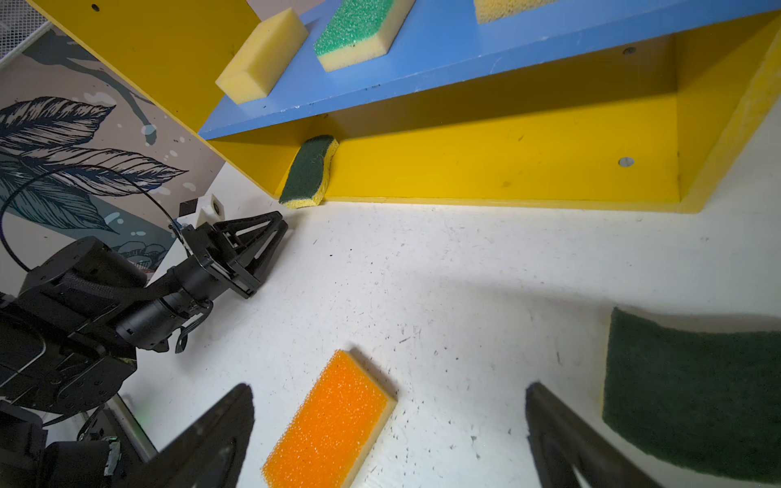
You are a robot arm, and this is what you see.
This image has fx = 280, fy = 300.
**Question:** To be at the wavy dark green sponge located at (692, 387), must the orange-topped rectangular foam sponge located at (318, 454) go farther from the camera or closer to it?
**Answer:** Closer

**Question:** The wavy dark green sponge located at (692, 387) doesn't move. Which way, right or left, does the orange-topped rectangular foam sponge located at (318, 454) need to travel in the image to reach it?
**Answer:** Right

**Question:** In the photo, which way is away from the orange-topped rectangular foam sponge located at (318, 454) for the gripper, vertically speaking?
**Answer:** Up

